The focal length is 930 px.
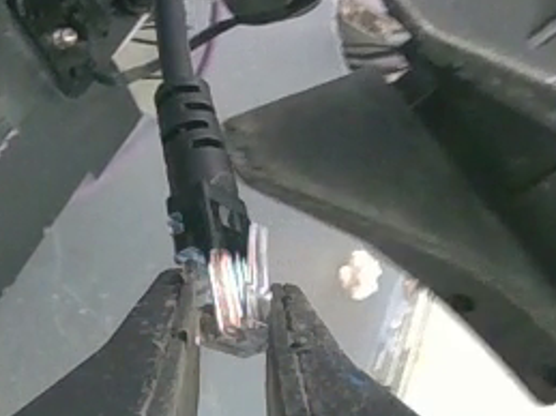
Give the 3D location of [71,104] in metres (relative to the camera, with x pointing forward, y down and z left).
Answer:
(0.532, -0.060, 0.119)

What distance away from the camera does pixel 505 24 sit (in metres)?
0.173

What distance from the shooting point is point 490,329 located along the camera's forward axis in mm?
234

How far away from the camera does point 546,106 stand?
0.571 feet

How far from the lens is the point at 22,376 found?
487 mm

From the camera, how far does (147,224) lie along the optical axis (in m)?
0.588

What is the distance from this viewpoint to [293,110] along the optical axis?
203mm

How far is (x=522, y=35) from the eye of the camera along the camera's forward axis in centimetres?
17.5

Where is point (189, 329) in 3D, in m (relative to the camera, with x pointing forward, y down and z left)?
(0.120, 0.016, 0.011)

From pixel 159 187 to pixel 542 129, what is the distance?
398 millimetres

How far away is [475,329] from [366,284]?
0.608 m

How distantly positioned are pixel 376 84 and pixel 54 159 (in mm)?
319

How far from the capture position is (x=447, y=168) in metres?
0.238

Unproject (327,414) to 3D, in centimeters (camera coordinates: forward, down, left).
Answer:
(8.9, 2.0, -0.5)

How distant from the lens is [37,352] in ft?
1.634
